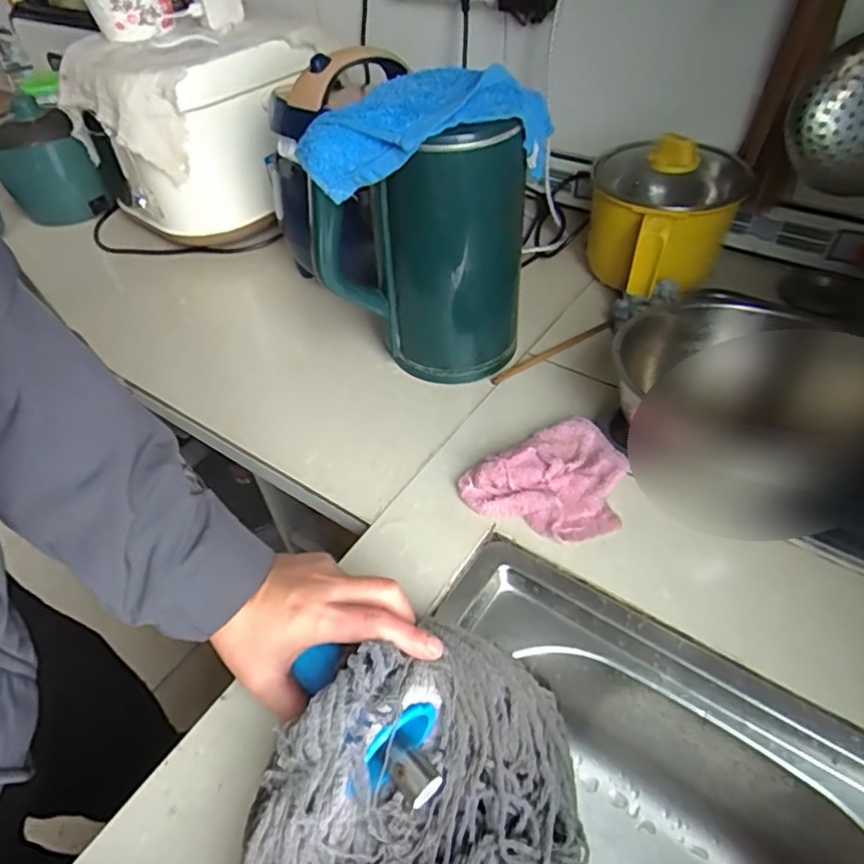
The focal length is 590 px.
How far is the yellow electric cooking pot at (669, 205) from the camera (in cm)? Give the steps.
Endpoints: (591, 187), (752, 187)
Real size ≈ 18.4 cm
Apparent size = 752 - 591 = 161 px
Depth = focal length × real size / apparent size = 590 × 18.4 / 161 = 67.4 cm
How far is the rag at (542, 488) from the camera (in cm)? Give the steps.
Endpoints: (459, 478), (622, 478)
Real size ≈ 14.2 cm
Apparent size = 622 - 459 = 163 px
Depth = focal length × real size / apparent size = 590 × 14.2 / 163 = 51.4 cm
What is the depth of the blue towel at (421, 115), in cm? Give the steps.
Endpoints: (296, 147), (550, 117)
Real size ≈ 21.5 cm
Apparent size = √((550 - 296)² + (147 - 117)²) = 256 px
Depth = focal length × real size / apparent size = 590 × 21.5 / 256 = 49.6 cm
